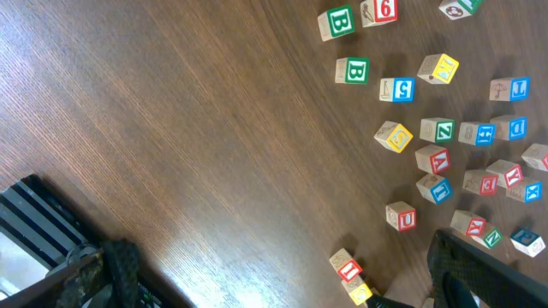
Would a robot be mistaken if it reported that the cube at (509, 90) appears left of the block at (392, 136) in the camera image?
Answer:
yes
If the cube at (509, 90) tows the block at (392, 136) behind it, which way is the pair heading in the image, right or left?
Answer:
right
